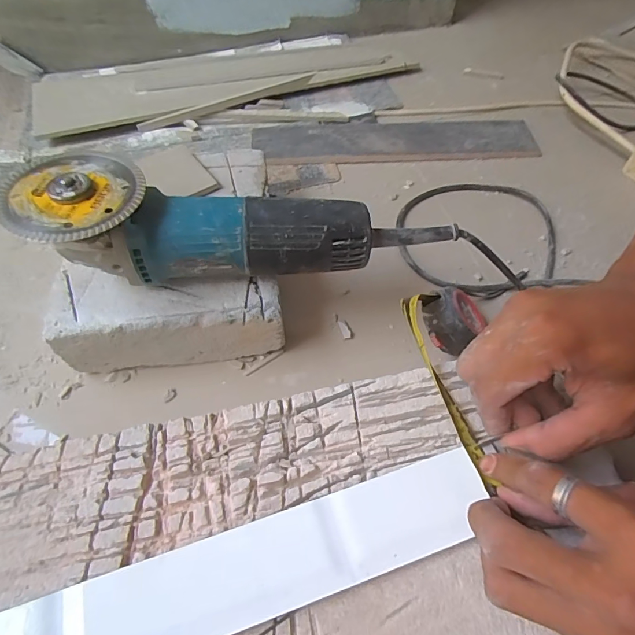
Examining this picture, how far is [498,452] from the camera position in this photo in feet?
0.88

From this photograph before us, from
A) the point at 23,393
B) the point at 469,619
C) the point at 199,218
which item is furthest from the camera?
the point at 23,393

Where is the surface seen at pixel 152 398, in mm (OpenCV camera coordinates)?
(-150, 73, 377)

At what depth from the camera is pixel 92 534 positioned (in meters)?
0.25

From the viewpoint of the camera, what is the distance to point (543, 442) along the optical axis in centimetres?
24.3

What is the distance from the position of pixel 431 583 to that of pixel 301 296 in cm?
27.8

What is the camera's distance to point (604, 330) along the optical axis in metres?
0.21

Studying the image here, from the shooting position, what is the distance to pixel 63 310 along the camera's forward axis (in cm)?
34.1

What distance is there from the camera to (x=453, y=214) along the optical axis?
523 mm

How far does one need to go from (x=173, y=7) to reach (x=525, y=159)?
57.0cm

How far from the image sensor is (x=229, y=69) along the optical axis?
2.153 ft

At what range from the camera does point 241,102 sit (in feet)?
1.96

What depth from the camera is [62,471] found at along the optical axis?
270 millimetres

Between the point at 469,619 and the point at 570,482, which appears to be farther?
the point at 469,619

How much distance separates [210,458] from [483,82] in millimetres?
715

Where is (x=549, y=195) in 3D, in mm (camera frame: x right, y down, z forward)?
(293, -155, 539)

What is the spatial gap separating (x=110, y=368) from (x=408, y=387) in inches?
10.55

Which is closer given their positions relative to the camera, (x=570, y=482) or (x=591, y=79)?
(x=570, y=482)

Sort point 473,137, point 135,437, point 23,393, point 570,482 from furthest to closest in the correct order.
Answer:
point 473,137, point 23,393, point 135,437, point 570,482

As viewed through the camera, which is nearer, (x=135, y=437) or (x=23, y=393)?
(x=135, y=437)

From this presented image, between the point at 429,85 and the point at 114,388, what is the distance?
2.127 feet

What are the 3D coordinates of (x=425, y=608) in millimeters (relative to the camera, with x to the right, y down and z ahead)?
(60, 161, 234)

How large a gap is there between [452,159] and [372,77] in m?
0.22
